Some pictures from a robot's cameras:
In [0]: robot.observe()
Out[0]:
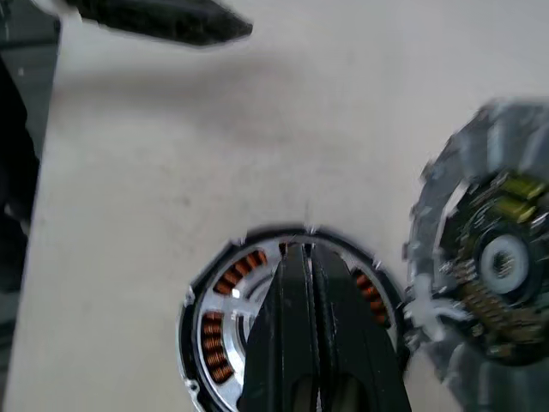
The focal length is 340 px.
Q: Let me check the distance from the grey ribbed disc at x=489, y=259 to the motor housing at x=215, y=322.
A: 10.2 centimeters.
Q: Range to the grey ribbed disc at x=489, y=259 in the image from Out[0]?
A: 10.3 centimeters.
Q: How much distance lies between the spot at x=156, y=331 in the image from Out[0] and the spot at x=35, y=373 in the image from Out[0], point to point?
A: 4.9 centimeters.
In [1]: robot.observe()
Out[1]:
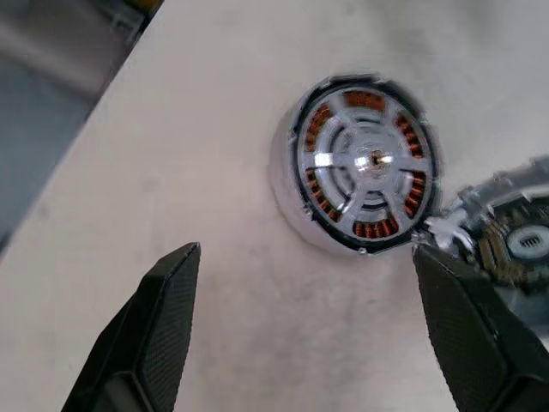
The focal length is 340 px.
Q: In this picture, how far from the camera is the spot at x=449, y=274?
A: 8.4 centimeters.
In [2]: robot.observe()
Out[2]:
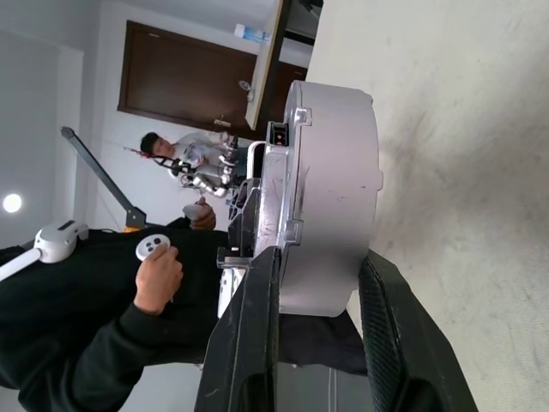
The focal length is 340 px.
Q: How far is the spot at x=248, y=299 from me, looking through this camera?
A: 7.4 centimeters.
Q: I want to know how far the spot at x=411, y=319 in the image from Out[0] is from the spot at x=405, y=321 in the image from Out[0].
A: 0.3 centimeters.
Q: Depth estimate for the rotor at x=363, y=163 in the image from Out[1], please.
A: 16.7 centimeters.
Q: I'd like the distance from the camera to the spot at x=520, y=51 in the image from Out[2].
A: 15.5 centimeters.
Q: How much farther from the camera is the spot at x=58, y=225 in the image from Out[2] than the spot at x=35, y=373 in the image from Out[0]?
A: 61.0 centimeters.
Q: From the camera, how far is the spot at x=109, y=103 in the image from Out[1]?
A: 13.8 centimeters.
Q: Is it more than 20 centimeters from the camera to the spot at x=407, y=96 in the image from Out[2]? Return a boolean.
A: True
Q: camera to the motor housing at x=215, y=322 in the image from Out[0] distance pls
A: 13.9 centimeters.
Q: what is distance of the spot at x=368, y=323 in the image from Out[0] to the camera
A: 6.9 centimeters.
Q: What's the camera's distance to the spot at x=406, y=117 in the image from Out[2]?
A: 23.5 centimeters.
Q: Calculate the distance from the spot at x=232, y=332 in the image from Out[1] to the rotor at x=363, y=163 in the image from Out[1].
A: 10.0 centimeters.
